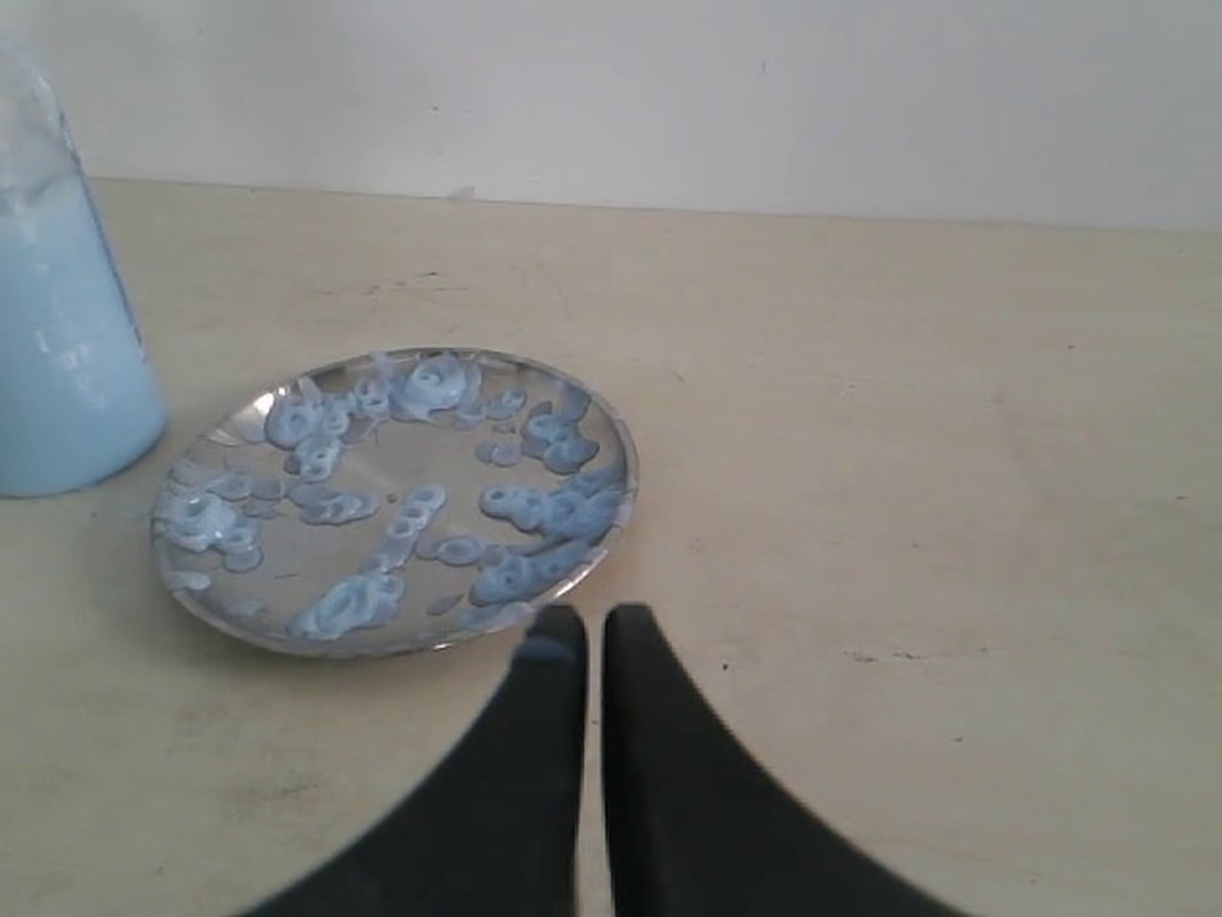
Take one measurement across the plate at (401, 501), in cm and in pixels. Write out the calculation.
Real size: about 19.0 cm
Edge pixels: (153, 532), (636, 472)
Size in pixels = sqrt((636 - 153)^2 + (532 - 472)^2) = 487 px
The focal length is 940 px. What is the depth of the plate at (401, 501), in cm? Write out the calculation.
Distance = focal length * real size / size in pixels = 940 * 19.0 / 487 = 36.7 cm
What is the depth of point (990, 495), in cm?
40.1
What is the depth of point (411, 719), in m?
0.309
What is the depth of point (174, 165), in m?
0.711
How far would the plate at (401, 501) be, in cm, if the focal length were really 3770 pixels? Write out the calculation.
Distance = focal length * real size / size in pixels = 3770 * 19.0 / 487 = 147.1 cm
